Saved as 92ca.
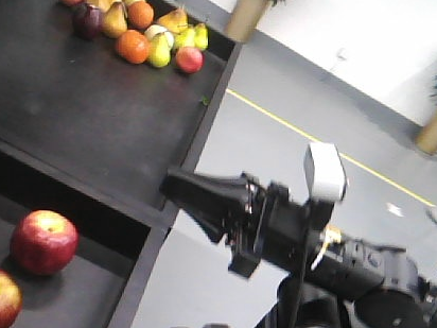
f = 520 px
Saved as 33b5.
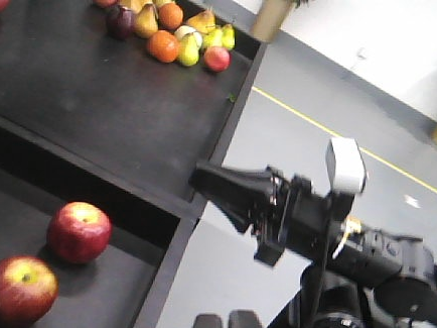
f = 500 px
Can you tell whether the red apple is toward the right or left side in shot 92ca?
left
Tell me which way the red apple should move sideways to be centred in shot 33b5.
right
